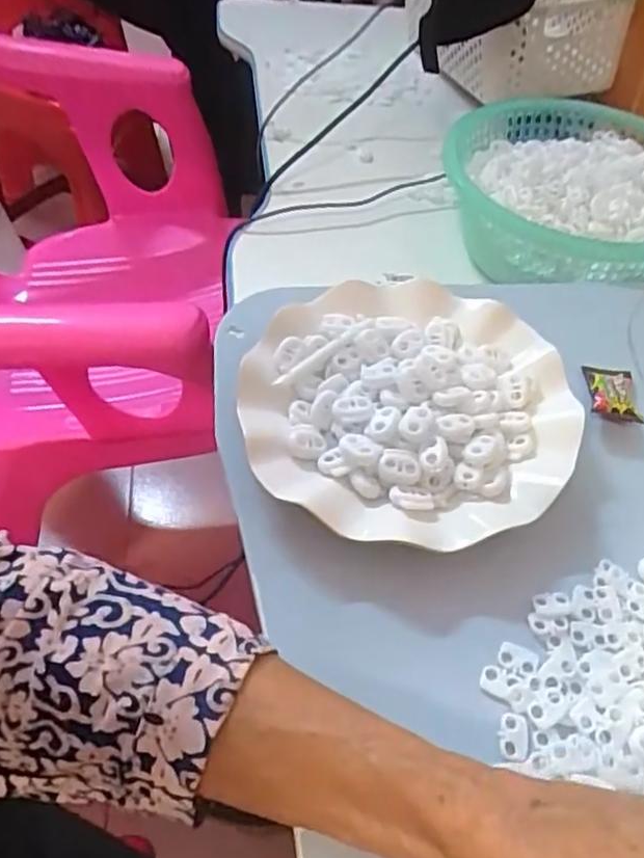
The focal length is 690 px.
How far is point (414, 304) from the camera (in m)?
0.358
